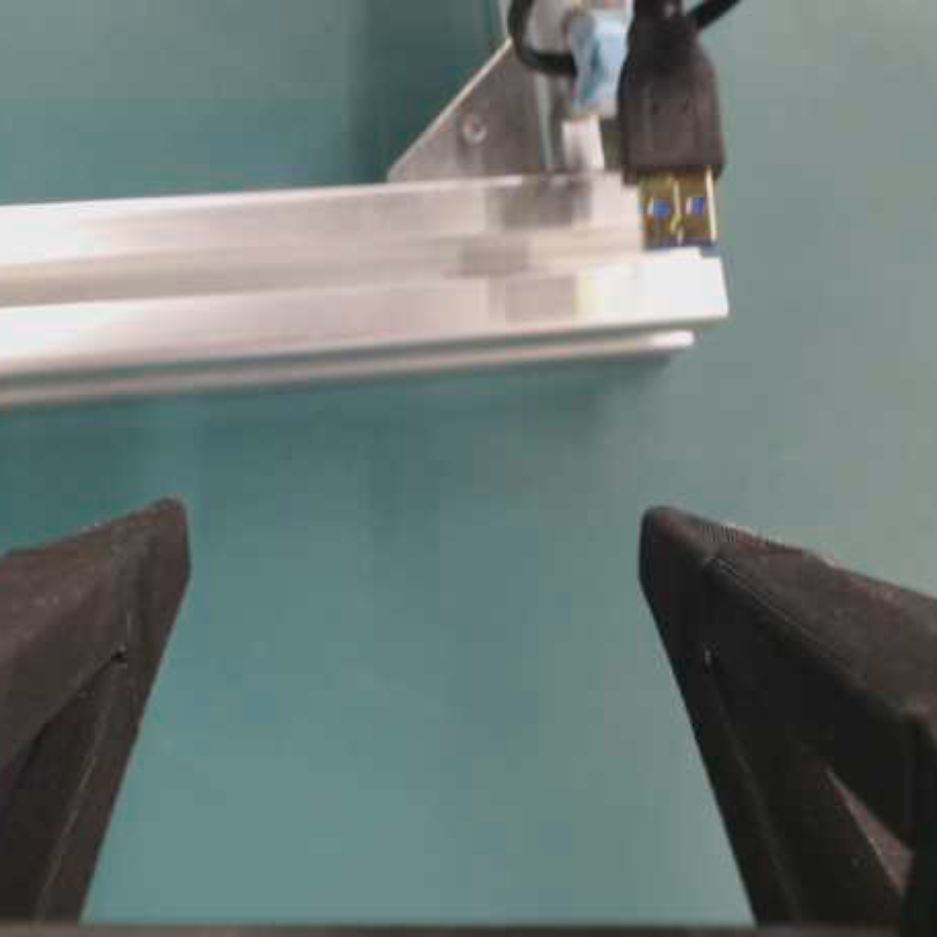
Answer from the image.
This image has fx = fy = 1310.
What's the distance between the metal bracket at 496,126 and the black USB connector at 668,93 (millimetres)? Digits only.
41
